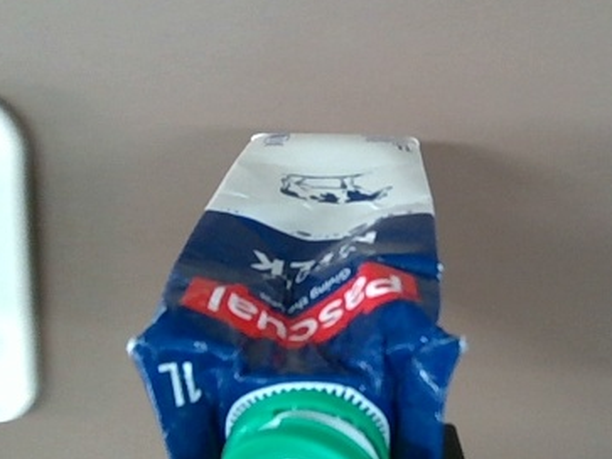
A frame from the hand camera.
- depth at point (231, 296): 5.7 in
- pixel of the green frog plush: green frog plush not visible
